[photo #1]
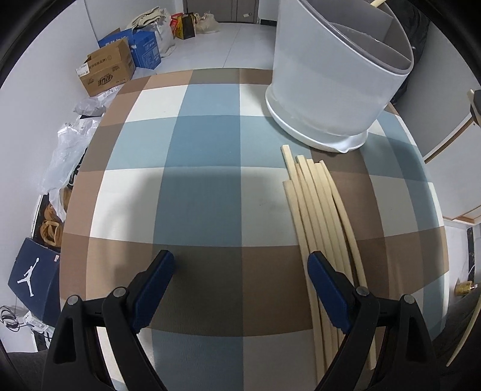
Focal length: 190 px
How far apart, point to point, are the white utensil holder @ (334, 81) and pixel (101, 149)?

around 21.4 cm

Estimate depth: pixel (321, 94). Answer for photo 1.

around 10.2 cm

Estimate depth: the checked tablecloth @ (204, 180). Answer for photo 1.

around 14.0 cm

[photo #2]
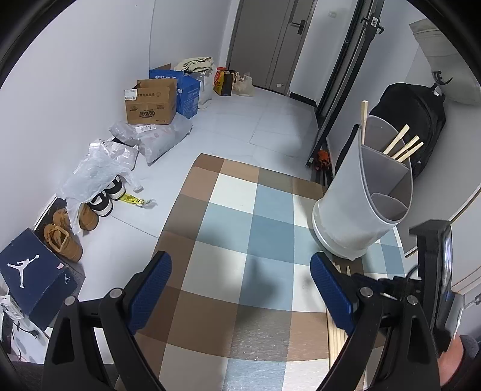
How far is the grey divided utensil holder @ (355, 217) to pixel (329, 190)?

around 6.4 cm

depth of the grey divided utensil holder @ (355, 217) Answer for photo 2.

around 18.5 cm

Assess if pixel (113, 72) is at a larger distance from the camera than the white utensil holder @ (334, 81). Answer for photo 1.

yes

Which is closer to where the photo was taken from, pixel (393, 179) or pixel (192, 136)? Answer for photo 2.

pixel (393, 179)

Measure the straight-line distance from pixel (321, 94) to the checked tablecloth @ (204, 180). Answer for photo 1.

around 10.9 cm

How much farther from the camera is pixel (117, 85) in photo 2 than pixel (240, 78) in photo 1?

46.2 cm

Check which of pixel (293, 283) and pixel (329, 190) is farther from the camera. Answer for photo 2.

pixel (329, 190)

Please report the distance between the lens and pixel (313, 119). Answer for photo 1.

around 12.7 cm

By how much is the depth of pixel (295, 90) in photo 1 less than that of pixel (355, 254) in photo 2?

10.8 cm

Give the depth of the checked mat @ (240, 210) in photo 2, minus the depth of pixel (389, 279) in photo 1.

14.6 cm

